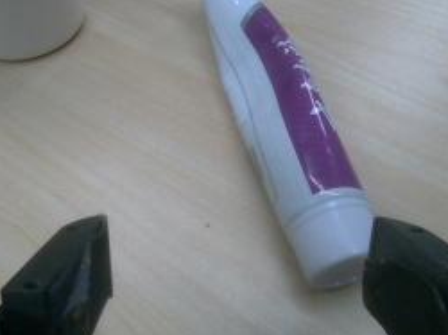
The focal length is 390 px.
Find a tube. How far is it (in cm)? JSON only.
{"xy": [312, 183], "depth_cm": 12.5}
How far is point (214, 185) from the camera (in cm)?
16.4
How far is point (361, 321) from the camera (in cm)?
12.9
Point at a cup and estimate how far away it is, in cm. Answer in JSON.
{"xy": [17, 29], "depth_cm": 20.2}
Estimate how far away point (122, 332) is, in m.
0.13
